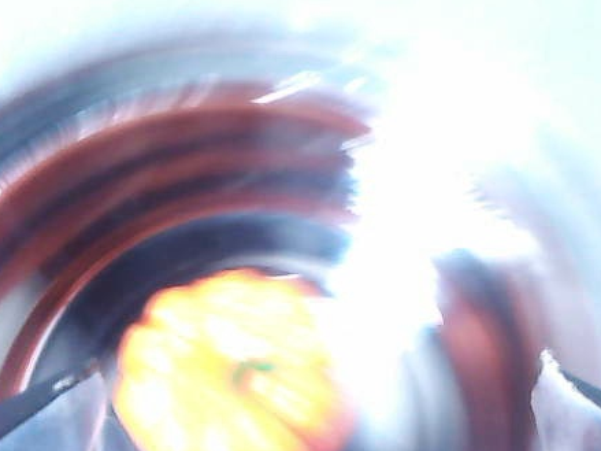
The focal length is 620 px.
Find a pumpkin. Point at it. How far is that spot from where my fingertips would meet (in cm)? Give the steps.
Where the fingertips would meet: at (319, 376), depth ≈ 13.4 cm
Pumpkin: at (229, 399), depth ≈ 21.0 cm
Forward = object depth - fingertip depth = 21.0 - 13.4 = 7.6 cm
Right of the fingertips ≈ -3.1 cm
Down from the fingertips ≈ 2.3 cm
Straight-line distance = √(forward² + right² + down²) = √(7.6² + (-3.1)² + 2.3²) = 8.5 cm
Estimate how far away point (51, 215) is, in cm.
23.8
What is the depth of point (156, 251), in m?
0.27
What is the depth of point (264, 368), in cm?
21.4
